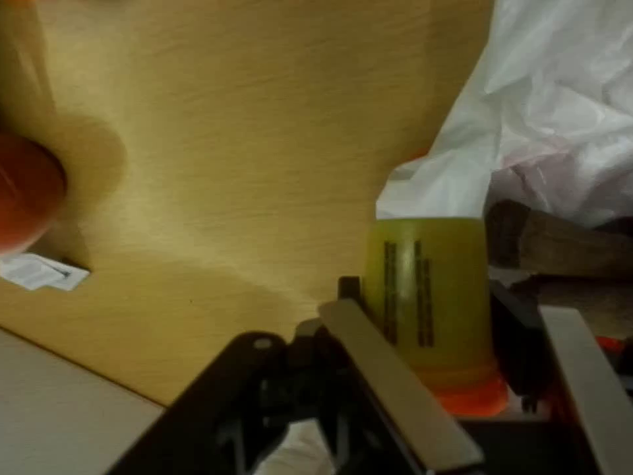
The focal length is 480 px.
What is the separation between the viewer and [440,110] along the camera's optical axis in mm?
243

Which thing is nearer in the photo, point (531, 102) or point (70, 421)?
point (531, 102)

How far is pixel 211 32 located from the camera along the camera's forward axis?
0.843 ft

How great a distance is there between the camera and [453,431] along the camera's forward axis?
0.078 meters

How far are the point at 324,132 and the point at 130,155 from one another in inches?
4.99

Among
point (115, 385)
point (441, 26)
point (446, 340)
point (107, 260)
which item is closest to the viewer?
point (446, 340)

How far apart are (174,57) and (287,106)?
6.8 centimetres

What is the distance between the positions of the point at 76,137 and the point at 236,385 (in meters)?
0.269

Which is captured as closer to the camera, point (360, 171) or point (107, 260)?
point (360, 171)

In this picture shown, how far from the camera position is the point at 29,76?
300 millimetres

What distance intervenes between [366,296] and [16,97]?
285mm

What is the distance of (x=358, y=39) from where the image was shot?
0.239 metres

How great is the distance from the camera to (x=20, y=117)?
315 millimetres

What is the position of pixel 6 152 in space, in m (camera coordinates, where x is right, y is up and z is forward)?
(-0.178, 0.049, 0.286)

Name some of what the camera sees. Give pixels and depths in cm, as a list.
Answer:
- brown toy [595,253]: 20.6 cm
- orange lid [473,398]: 12.3 cm

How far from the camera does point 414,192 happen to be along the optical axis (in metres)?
0.218

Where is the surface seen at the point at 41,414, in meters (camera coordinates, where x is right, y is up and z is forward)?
(-0.201, -0.130, 0.361)

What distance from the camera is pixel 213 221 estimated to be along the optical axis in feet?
1.021
